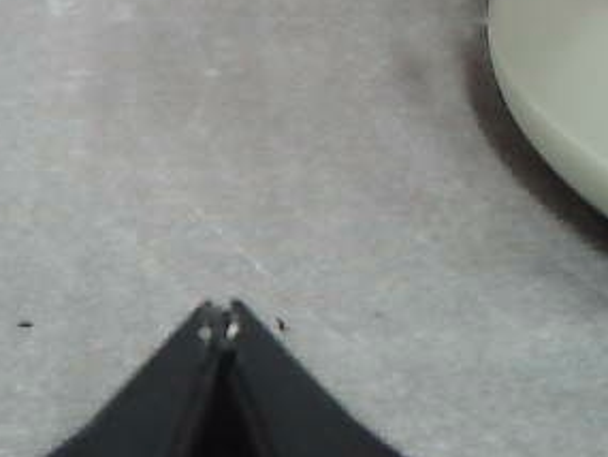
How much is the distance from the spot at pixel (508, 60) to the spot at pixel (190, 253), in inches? roughly 4.8in
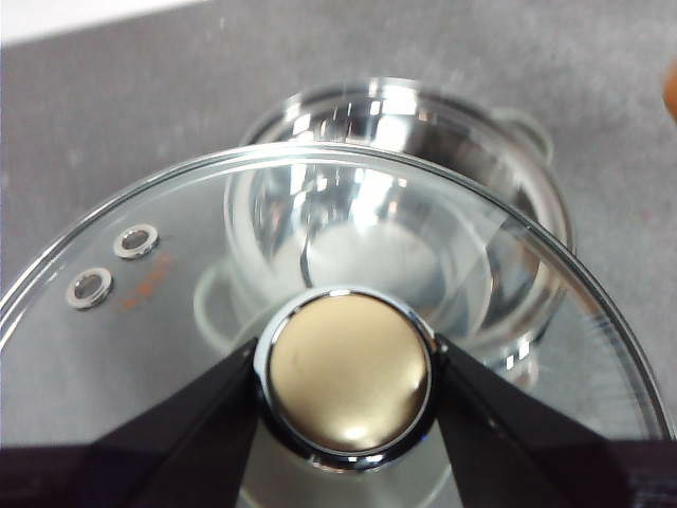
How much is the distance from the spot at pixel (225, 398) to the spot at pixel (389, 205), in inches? roughly 5.0in
